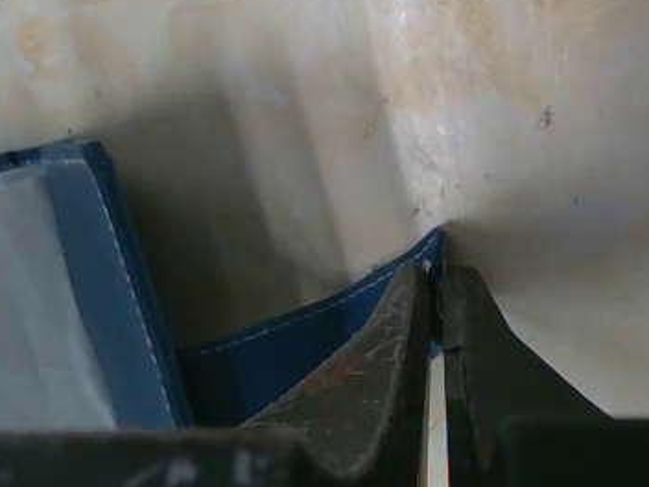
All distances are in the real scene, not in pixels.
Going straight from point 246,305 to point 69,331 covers 1.5 inches.
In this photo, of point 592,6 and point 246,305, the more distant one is point 246,305.
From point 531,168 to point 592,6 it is 1.2 inches.
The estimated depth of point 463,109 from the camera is 5.5 inches.
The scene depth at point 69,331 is 7.4 inches.
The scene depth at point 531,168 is 5.3 inches.
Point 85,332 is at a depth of 7.5 inches.
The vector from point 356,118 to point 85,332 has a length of 3.2 inches.
